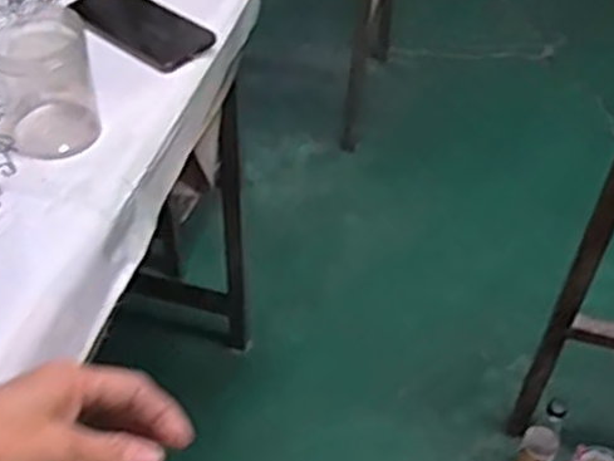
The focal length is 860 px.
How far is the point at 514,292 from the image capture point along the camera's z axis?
1726mm

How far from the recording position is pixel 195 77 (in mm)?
945

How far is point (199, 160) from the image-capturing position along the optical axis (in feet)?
3.362

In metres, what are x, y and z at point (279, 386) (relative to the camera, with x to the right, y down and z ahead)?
(-0.052, 0.293, 1.601)

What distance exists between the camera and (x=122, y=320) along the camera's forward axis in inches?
63.19

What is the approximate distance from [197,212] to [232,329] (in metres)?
0.266

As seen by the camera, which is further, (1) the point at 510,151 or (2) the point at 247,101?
(2) the point at 247,101

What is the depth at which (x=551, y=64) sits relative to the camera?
2.404 meters

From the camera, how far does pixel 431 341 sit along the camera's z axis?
1687 mm

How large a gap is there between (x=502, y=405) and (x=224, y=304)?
1.831ft

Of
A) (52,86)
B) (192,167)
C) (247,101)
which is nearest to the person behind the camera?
(52,86)

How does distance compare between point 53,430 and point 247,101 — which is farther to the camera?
point 247,101

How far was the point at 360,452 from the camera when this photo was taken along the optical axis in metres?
1.524

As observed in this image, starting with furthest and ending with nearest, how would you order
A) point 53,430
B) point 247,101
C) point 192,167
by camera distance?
point 247,101, point 192,167, point 53,430

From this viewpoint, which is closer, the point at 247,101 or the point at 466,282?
the point at 466,282

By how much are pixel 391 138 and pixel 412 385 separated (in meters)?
0.639

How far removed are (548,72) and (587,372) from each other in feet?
3.327

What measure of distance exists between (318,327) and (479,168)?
54.8 cm

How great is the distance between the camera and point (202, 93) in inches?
37.77

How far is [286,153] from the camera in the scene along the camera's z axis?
211.4 cm

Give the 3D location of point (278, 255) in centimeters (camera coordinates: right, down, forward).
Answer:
(-6.2, 5.5, 185.4)

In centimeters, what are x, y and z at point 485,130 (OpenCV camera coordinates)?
(42.2, -23.7, 202.6)

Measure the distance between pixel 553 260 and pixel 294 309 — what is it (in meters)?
0.539
